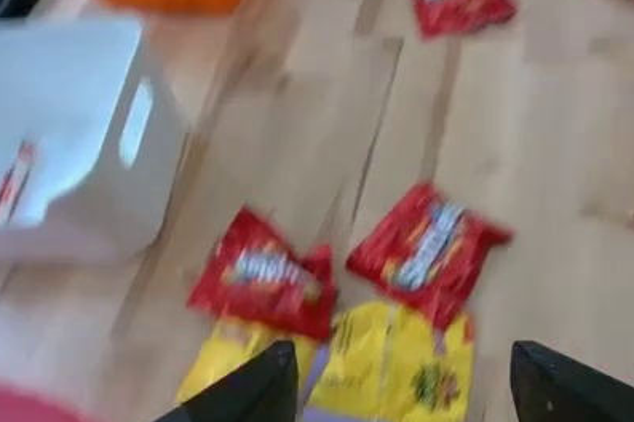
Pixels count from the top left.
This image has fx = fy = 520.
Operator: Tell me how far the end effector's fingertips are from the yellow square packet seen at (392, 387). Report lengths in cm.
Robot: 16.1 cm.
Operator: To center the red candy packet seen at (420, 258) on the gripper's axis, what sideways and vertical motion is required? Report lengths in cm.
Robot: Right: 2.4 cm, then down: 3.8 cm.
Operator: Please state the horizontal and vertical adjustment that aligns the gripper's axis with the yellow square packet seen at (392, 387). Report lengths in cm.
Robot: Right: 0.6 cm, then down: 9.1 cm.
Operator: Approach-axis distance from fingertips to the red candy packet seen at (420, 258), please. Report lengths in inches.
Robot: 7.3 in.
